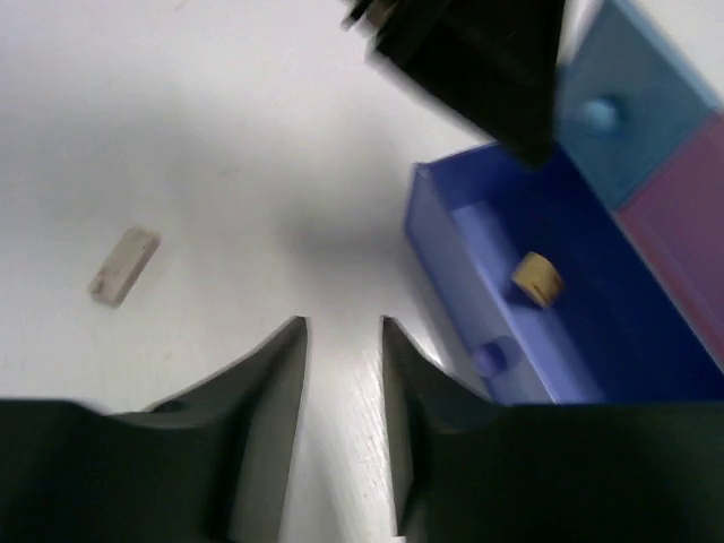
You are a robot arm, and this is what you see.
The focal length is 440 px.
Quick one: depth of the spot at <586, 375> in centimetres?
The spot at <586, 375> has a depth from the camera of 27.9 cm.

How far off is the spot at <316, 196> from whoever took this picture in centimetres?
The spot at <316, 196> has a depth from the camera of 33.1 cm.

I need to know: is the spot at <153, 336> over 40 cm from the camera? (Y/N)
N.

closer one? the spot at <514, 316> / the spot at <312, 104>
The spot at <514, 316> and the spot at <312, 104> differ in depth, and the closer of them is the spot at <514, 316>.

Camera-to-spot at <474, 135> range in centimetres?
The distance from the camera to the spot at <474, 135> comes out to 35.7 cm.

From the spot at <586, 375>, how far is the spot at <153, 336> in centimetres?
Between the spot at <586, 375> and the spot at <153, 336>, the distance is 27.8 cm.

